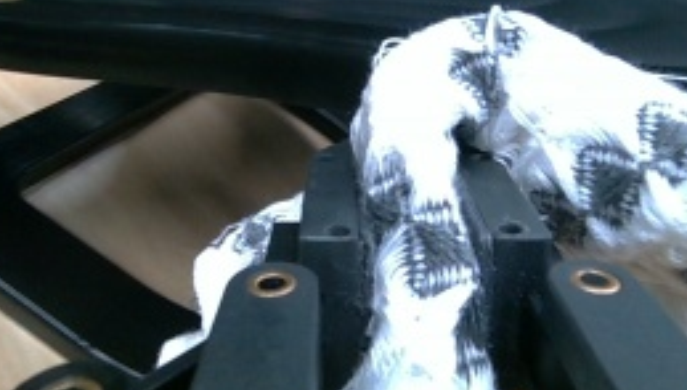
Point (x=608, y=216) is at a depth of 9.1 cm.
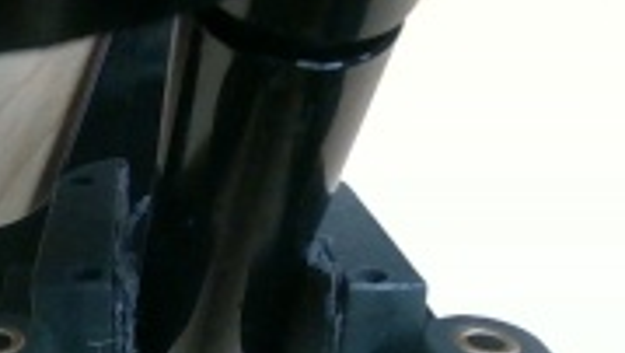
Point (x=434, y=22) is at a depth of 18.6 cm.
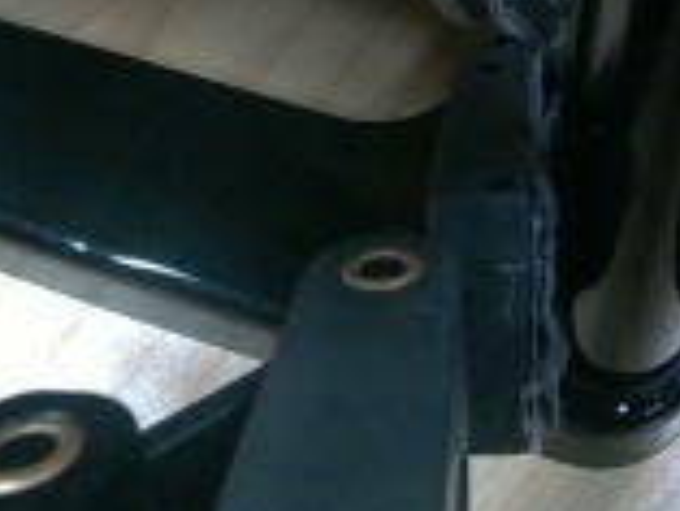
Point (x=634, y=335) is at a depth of 8.9 cm.
